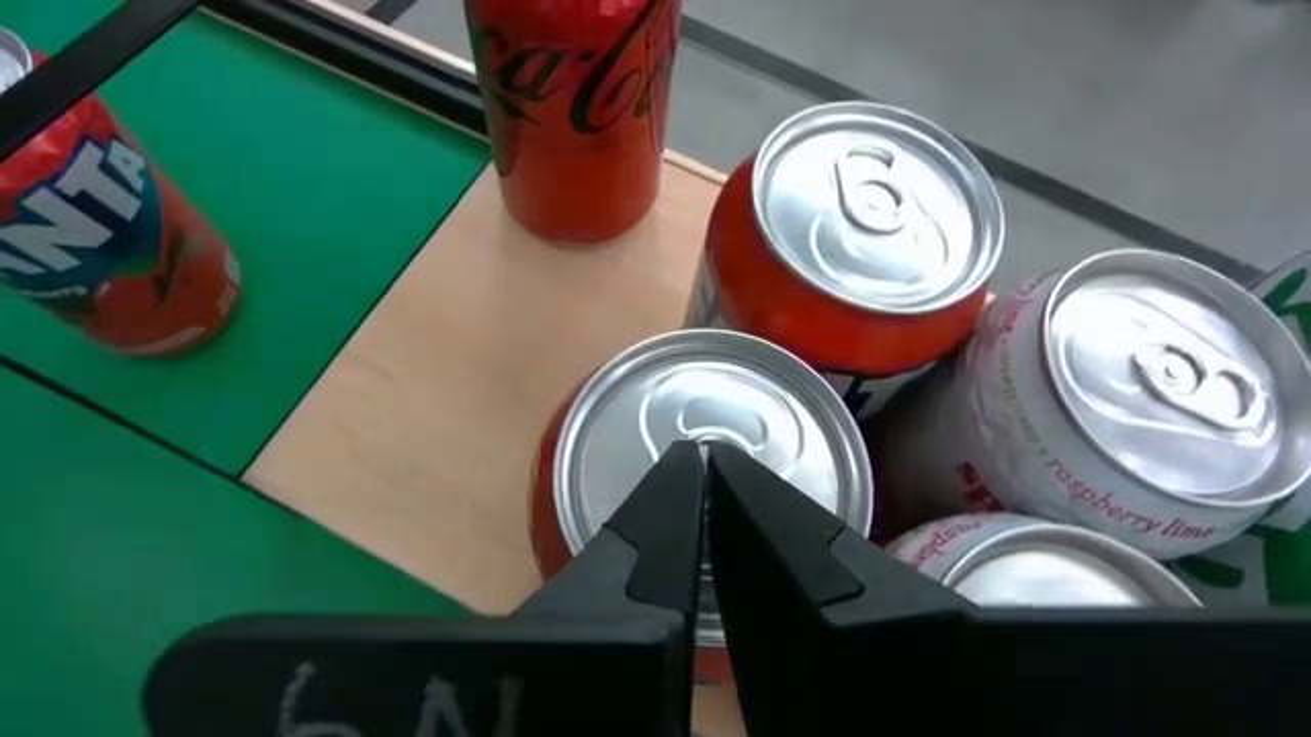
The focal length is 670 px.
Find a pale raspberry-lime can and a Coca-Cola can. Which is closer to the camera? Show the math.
Pale raspberry-lime can: pixel (1148, 400), depth ≈ 12.4 cm
Coca-Cola can: pixel (576, 103), depth ≈ 19.5 cm
Depths: 12.4 < 19.5
Closer: pale raspberry-lime can
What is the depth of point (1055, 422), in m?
0.123
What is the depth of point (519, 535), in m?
0.223
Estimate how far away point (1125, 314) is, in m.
0.131
